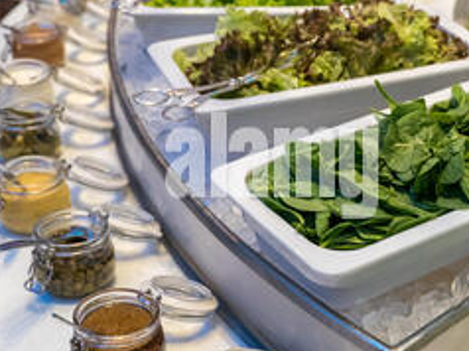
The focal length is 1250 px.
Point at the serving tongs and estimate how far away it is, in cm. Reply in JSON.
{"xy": [209, 91], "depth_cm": 124.0}
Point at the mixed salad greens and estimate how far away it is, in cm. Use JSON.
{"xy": [320, 46], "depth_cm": 130.7}
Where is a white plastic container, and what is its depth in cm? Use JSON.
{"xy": [330, 95], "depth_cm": 123.9}
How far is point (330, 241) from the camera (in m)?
1.04
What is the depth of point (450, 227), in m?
1.04
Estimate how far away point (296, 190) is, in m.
1.07
